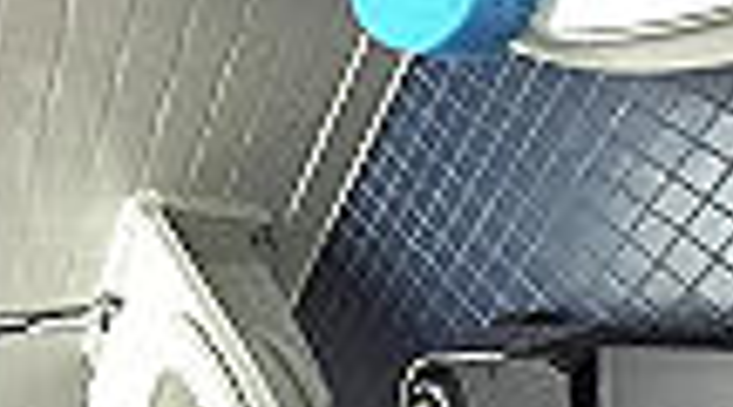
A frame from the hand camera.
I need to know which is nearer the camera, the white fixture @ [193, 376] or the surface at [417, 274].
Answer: white fixture @ [193, 376]
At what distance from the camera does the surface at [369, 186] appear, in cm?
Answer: 122.8
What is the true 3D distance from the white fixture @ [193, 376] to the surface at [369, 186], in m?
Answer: 0.559
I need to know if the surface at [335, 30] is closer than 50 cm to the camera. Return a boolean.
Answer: False
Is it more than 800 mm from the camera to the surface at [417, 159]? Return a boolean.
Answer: True
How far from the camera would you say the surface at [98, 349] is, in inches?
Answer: 44.8
